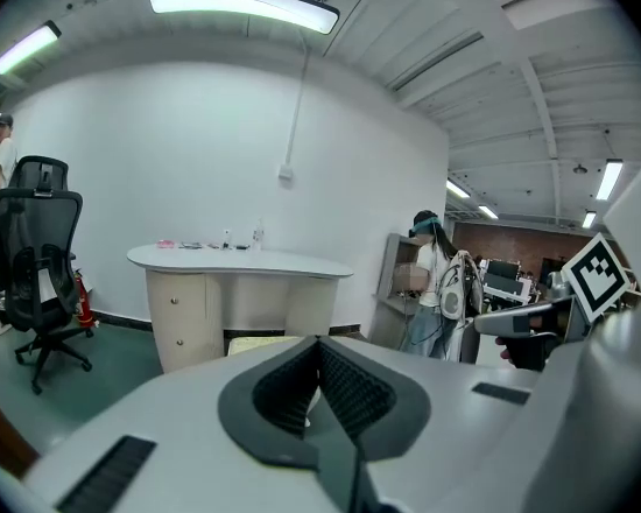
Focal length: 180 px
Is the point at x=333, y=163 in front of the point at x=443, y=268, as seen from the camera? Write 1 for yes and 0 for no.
0
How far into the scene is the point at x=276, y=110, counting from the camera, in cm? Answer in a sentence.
The point at x=276, y=110 lies at roughly 105.5 centimeters from the camera.
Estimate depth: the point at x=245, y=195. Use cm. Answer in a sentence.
The point at x=245, y=195 lies at roughly 109.6 centimeters from the camera.
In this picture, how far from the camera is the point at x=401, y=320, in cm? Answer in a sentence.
In camera coordinates, the point at x=401, y=320 has a depth of 130.4 centimeters.
